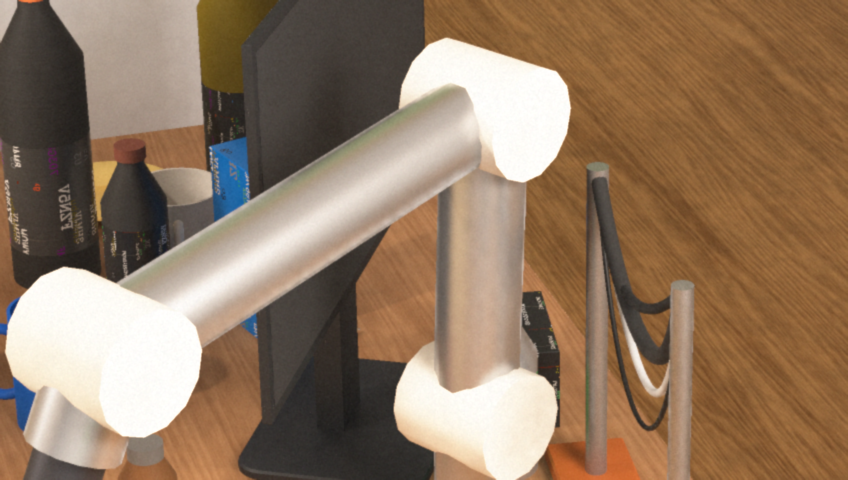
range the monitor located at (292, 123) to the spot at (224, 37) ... 0.61 m
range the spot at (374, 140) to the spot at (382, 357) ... 0.62 m
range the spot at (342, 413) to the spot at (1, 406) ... 0.32 m
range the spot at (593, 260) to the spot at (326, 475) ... 0.31 m
